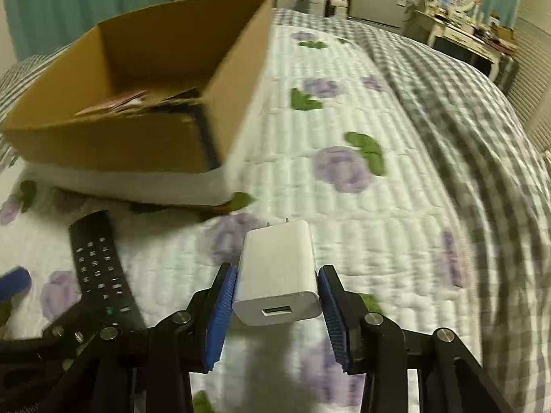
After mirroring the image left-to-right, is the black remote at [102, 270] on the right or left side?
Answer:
right
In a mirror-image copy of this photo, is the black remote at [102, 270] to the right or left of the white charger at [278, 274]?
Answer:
right
